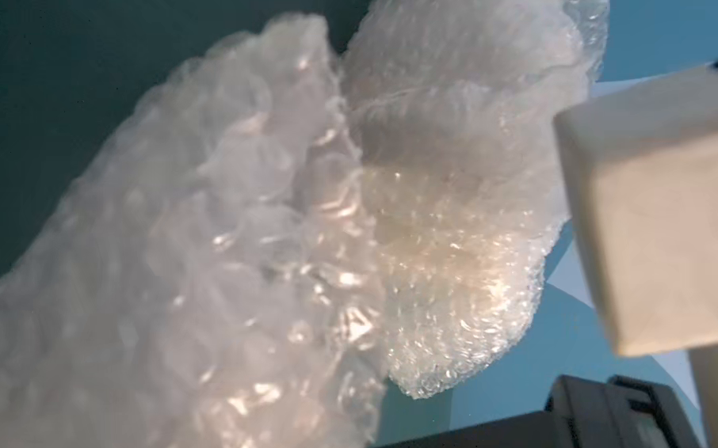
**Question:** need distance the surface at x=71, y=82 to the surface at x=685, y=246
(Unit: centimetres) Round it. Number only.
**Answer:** 14

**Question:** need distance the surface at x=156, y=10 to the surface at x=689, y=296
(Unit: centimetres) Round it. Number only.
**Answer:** 15

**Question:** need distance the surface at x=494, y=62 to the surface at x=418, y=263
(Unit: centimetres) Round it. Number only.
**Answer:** 8

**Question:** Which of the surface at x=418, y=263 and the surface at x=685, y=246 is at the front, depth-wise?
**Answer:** surface at x=685, y=246

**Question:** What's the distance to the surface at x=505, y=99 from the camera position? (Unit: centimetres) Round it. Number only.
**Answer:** 18

